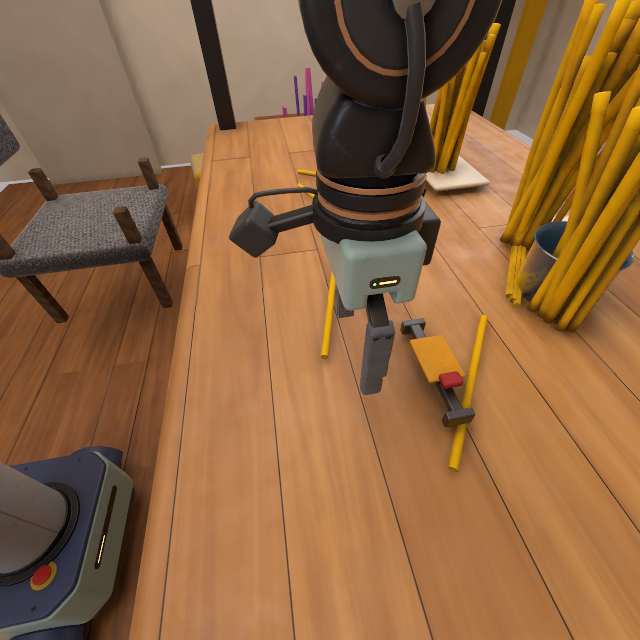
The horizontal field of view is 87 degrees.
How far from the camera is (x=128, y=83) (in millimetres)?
2172

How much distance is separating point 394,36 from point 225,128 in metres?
1.07

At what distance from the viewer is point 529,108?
2814 mm

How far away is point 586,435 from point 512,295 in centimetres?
20.3

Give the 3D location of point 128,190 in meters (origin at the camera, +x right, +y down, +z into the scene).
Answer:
(-0.755, -0.511, 1.322)

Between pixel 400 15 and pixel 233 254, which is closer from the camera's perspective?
pixel 400 15

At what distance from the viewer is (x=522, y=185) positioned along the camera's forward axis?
1.759ft

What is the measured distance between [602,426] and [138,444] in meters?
1.22

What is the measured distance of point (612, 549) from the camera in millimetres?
280

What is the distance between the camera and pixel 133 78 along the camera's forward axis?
7.463 feet

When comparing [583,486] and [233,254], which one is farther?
[233,254]

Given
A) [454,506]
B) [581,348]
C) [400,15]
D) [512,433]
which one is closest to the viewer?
[400,15]

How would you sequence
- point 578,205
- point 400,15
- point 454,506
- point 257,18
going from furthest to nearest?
point 257,18, point 578,205, point 454,506, point 400,15

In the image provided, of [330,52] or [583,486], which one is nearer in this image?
[330,52]

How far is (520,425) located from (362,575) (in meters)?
0.22

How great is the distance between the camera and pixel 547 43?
255.5 cm

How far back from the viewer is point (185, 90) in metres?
2.37

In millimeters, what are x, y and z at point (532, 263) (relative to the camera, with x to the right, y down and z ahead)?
(288, -77, 454)

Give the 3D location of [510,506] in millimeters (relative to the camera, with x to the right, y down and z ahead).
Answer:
(173, 169, 304)

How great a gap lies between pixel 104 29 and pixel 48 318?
1.76 m

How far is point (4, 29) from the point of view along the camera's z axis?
74.96 inches

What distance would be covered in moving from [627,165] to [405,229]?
0.30m

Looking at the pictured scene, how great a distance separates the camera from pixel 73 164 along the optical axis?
2.45 metres
